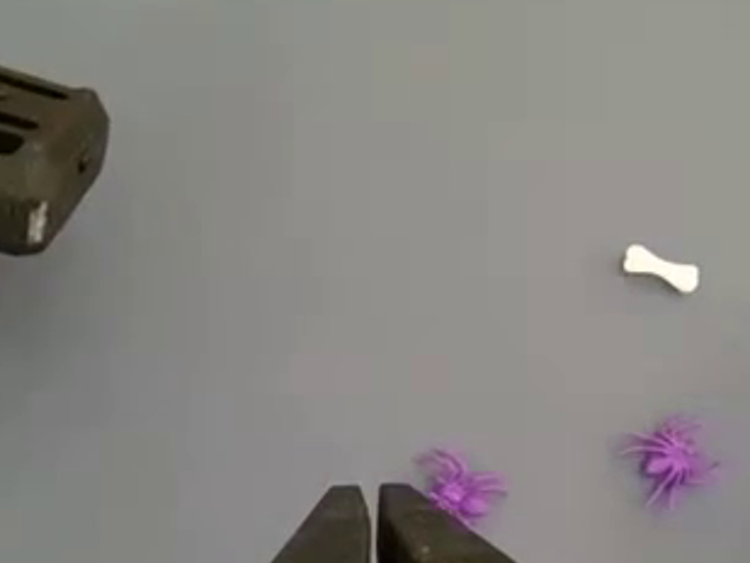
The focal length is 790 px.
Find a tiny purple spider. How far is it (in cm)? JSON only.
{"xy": [673, 464], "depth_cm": 24.7}
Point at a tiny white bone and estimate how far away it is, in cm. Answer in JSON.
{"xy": [641, 265], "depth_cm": 25.8}
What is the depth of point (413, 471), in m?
0.237
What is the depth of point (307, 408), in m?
0.237
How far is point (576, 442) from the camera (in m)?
0.246
